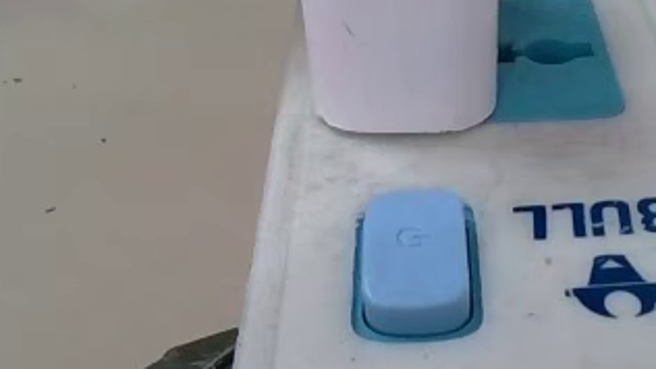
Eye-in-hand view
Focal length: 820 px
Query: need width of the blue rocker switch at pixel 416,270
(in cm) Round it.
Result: approx. 1 cm
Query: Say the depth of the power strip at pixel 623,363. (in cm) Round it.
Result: approx. 7 cm
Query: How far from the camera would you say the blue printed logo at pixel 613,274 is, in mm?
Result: approx. 81 mm
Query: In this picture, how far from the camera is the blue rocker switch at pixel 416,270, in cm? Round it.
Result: approx. 8 cm
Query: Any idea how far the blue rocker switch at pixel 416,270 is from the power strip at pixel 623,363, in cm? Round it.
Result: approx. 2 cm
